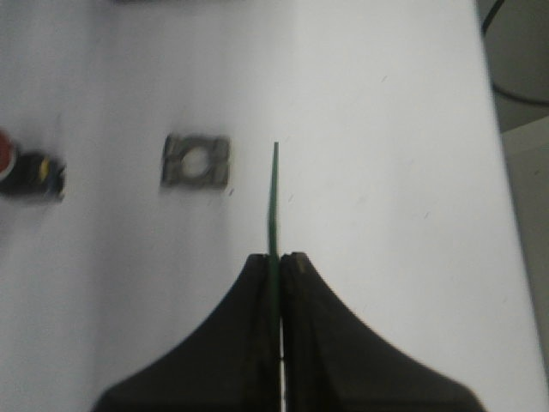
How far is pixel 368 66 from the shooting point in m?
0.352

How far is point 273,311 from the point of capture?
96mm

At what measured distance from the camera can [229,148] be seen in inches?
13.37

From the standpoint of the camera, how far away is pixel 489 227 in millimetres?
310

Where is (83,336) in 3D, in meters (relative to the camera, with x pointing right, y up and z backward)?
(-0.143, -0.112, -0.317)

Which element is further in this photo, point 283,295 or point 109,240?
point 109,240

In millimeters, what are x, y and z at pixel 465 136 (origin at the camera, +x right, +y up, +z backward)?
(148, 39, -329)

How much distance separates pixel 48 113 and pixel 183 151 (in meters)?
0.131

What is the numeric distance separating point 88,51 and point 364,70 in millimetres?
245

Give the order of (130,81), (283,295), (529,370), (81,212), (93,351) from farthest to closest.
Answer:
(130,81) → (81,212) → (93,351) → (529,370) → (283,295)

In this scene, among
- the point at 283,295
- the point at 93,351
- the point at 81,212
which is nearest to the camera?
the point at 283,295

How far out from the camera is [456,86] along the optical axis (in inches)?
13.39

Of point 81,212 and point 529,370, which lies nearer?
point 529,370

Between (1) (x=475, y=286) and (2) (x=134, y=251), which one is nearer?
(1) (x=475, y=286)

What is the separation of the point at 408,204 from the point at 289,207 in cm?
9.0

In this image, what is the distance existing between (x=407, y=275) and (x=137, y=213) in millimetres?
213

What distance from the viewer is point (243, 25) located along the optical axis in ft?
1.226

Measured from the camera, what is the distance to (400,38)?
355mm

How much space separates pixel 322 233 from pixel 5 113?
29.5 cm

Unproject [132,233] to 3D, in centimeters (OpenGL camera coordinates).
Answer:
(-11.3, -3.7, -33.4)

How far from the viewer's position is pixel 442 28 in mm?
354

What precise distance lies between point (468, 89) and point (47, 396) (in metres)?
0.396

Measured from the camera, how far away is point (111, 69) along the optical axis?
14.76 inches
